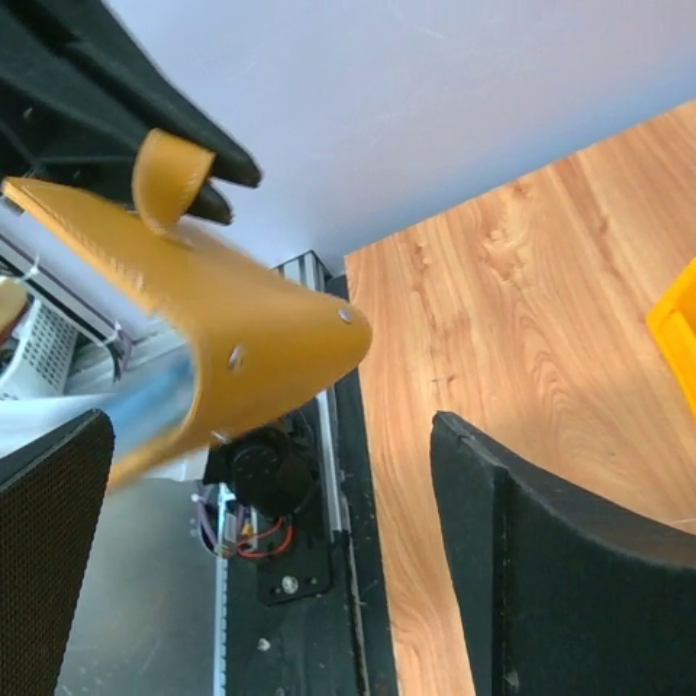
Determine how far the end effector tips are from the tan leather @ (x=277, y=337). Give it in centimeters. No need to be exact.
3

